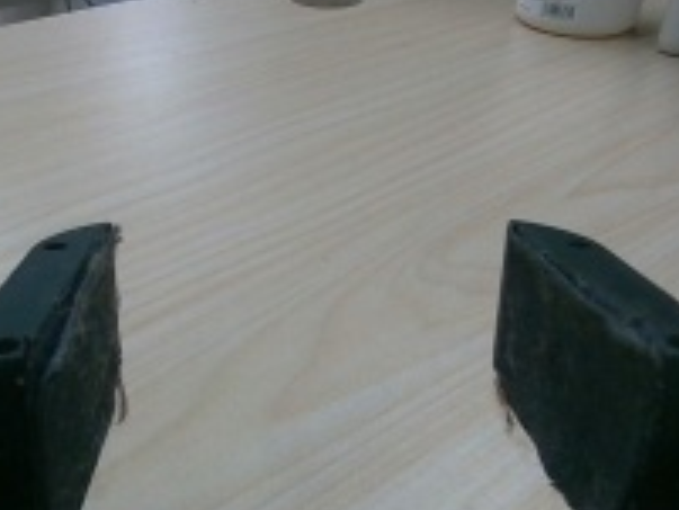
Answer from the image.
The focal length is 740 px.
Q: What depth would a depth sensor at the camera report for the point at (190, 322)?
A: Relative to the camera, the point at (190, 322) sits at a depth of 20.8 centimeters.
Q: What depth would a depth sensor at the camera report for the point at (217, 123)?
A: Relative to the camera, the point at (217, 123) sits at a depth of 31.5 centimeters.
Q: What depth would a depth sensor at the camera report for the point at (579, 363)?
A: Relative to the camera, the point at (579, 363) sits at a depth of 8.6 centimeters.
Q: What depth would a depth sensor at the camera report for the point at (288, 488)?
A: Relative to the camera, the point at (288, 488) sits at a depth of 16.6 centimeters.
Q: What depth would a depth sensor at the camera report for the point at (42, 52)?
A: Relative to the camera, the point at (42, 52) sits at a depth of 37.7 centimeters.
